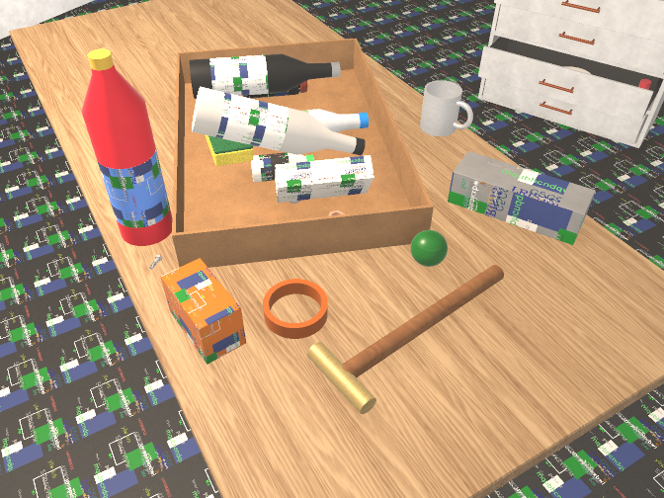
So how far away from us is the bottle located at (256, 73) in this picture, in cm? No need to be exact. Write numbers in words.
One hundred nineteen centimetres.
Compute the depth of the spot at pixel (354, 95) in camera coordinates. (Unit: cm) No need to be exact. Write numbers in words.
One hundred thirty-two centimetres.
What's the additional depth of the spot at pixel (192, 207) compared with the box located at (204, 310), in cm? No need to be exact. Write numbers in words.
Twenty-six centimetres.
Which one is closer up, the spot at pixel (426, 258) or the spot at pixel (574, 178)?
The spot at pixel (426, 258).
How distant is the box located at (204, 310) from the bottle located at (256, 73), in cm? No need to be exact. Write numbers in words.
Fifty-nine centimetres.
